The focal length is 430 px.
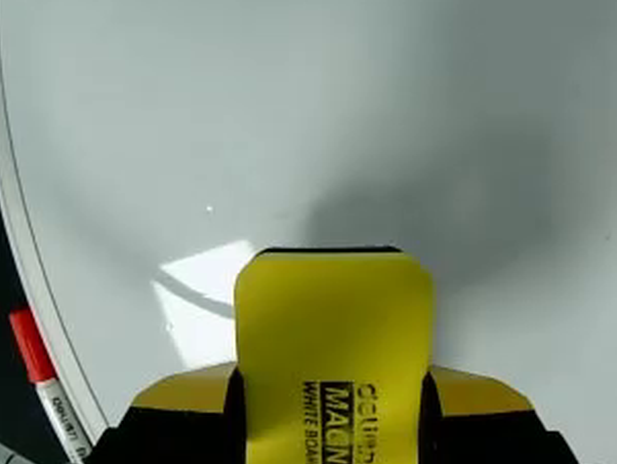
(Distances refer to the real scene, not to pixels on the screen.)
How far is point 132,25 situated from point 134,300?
11.8 cm

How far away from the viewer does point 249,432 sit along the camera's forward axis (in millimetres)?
98

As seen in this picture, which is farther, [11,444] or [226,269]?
[11,444]

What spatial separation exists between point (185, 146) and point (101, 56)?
0.196 feet

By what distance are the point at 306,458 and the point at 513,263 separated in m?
0.113

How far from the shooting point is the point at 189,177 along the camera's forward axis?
0.166 metres

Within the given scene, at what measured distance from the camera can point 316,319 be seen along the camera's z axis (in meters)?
0.098

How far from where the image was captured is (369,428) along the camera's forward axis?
0.097 m

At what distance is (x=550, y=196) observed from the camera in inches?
6.14

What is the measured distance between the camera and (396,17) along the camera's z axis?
15.2cm

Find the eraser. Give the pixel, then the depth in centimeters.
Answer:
[324, 380], 9.7 centimeters

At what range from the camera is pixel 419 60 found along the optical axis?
154 mm

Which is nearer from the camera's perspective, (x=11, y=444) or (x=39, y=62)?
(x=39, y=62)

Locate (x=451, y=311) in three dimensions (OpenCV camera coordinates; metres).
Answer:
(0.057, 0.032, 0.164)

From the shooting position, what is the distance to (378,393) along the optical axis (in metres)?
0.097

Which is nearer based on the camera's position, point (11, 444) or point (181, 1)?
point (181, 1)

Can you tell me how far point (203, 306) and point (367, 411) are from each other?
0.094 meters

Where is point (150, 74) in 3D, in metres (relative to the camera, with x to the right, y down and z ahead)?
(-0.066, -0.063, 0.162)
